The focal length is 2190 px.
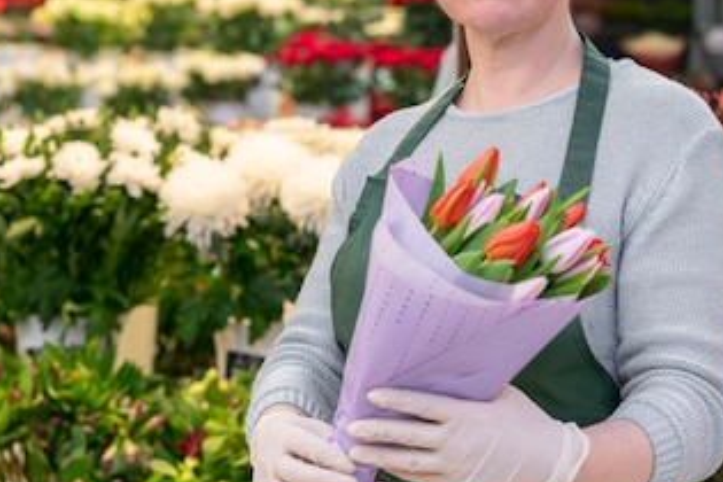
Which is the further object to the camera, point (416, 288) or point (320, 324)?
point (320, 324)

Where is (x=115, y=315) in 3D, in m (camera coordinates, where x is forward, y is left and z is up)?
(3.74, 0.42, -0.13)

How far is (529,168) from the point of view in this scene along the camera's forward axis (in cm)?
204

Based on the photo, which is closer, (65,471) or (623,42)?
(65,471)

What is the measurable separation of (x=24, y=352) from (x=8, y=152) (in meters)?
0.34

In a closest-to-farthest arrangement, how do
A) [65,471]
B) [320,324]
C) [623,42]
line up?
[320,324], [65,471], [623,42]

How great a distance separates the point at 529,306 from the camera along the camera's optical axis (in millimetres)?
1671

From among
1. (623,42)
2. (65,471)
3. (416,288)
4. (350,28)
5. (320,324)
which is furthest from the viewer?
(623,42)

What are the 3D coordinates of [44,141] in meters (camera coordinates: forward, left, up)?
(3.71, 0.54, 0.17)

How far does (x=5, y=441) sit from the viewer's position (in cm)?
322

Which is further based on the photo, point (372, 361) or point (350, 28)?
point (350, 28)

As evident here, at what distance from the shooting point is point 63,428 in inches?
128

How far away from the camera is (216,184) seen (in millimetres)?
3493

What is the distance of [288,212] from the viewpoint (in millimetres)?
3587

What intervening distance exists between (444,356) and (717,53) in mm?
5448

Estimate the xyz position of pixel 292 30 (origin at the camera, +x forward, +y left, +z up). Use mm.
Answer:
(4697, 148, 450)

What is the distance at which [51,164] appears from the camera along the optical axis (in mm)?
3674

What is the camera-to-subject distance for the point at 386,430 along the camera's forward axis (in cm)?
175

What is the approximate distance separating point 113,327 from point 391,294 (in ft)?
6.82

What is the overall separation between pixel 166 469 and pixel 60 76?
1893mm

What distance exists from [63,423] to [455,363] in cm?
163

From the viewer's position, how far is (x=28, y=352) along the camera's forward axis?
3.74m

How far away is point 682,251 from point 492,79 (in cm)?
28
